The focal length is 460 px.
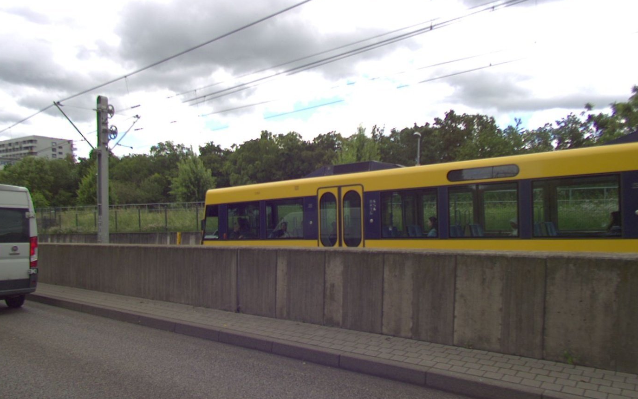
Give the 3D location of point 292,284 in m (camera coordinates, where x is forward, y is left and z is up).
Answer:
(6.68, 0.39, -1.21)

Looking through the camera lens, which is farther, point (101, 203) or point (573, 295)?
point (101, 203)

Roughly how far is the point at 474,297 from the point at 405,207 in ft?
20.4

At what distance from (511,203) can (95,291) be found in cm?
1038

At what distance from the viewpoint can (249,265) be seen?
286 inches

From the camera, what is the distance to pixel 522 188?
40.3 ft

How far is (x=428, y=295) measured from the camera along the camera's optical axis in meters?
5.53

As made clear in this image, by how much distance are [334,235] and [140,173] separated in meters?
60.4

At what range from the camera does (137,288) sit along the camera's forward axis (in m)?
9.03

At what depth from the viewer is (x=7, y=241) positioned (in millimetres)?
7068

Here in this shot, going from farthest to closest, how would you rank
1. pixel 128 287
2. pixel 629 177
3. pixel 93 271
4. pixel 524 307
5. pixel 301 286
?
pixel 629 177
pixel 93 271
pixel 128 287
pixel 301 286
pixel 524 307

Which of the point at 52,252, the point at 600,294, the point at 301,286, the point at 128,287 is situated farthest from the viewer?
the point at 128,287

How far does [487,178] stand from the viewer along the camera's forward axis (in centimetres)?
1031

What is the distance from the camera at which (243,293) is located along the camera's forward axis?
23.9 ft

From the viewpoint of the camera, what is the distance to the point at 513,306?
16.3ft

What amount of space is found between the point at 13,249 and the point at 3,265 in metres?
0.30

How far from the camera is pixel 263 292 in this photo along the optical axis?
7.08 m

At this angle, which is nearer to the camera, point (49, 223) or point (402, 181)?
point (49, 223)

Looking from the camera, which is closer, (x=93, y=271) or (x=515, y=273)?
(x=515, y=273)

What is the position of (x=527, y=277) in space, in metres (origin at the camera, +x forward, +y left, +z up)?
(4.92, -2.11, -0.78)

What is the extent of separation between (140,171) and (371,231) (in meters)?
60.8

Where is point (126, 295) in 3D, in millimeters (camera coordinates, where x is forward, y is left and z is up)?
(9283, 4037, -1955)

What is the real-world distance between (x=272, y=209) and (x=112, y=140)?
8.10 metres
